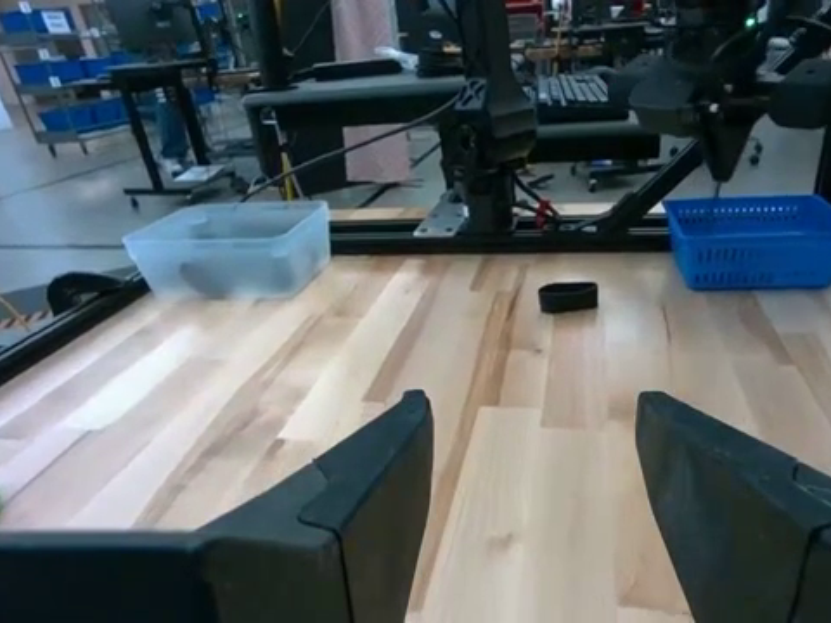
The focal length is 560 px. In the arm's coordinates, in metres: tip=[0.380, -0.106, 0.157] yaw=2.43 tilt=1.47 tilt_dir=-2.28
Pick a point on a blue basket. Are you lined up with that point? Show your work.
Blue basket: at (762, 241)
Spot straight below the gripper: below the picture
Gap right in the picture: about 0.222 m
Gap up in the picture: about 0.370 m
Picture right, in the arm's axes = (cos(yaw), sin(yaw)) = (cos(2.43), sin(2.43)) = (-0.757, 0.653)
Picture up, in the arm's axes = (-sin(yaw), cos(yaw)) = (-0.653, -0.757)
Move = gap right * picture right + gap up * picture up = 0.222 * (-0.757, 0.653) + 0.370 * (-0.653, -0.757) = (-0.410, -0.135) m
Target = tip + move = (0.380, -0.106) + (-0.410, -0.135) = (-0.030, -0.241) m
Length of the move = sqrt((-0.410)^2 + (-0.135)^2) = 0.432 m
Lined up (within 0.02 m)? 0.432 >= 0.02, so no
